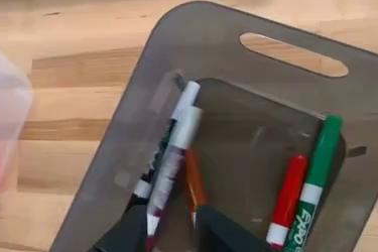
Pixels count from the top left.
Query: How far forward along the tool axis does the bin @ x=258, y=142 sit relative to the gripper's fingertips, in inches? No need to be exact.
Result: Approximately 5 in.
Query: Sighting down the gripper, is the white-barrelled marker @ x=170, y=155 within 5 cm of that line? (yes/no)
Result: Yes.
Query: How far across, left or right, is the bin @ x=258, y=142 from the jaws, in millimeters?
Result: Right by 70 mm.
